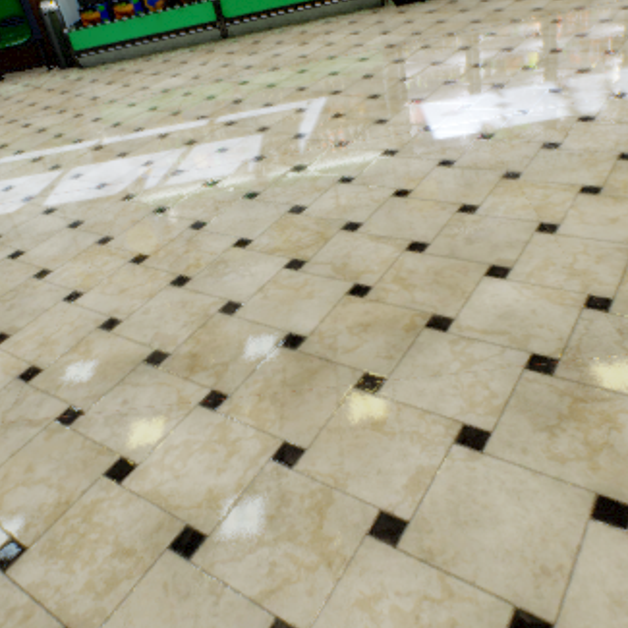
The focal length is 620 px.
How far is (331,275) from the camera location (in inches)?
122

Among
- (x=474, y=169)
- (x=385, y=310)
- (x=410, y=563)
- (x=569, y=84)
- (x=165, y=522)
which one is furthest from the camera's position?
(x=569, y=84)

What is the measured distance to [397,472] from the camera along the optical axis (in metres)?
2.10

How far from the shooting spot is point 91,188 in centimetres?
461

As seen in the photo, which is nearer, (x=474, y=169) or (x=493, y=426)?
(x=493, y=426)

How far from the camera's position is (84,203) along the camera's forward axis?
14.4ft

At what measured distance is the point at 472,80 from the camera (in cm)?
505

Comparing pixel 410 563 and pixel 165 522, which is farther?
pixel 165 522

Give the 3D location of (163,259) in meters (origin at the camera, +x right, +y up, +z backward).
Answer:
(-0.88, 0.33, -3.50)

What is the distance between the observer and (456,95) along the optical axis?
482 cm

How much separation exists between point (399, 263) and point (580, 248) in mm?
815

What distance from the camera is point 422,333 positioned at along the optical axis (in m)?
2.63

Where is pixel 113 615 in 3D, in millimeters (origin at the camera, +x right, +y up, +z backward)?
(-594, -869, -1846)

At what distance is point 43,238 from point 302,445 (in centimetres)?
270

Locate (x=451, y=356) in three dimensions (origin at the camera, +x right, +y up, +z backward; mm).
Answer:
(524, -151, -2493)

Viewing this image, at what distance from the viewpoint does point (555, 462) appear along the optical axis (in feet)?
6.71

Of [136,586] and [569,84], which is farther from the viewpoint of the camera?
[569,84]

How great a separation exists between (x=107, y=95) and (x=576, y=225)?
5777mm

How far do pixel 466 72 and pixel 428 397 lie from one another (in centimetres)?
385

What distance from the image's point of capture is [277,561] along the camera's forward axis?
1911mm

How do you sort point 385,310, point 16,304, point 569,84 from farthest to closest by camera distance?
point 569,84 → point 16,304 → point 385,310

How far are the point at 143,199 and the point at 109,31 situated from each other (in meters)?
5.21

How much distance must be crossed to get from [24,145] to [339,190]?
12.5 ft
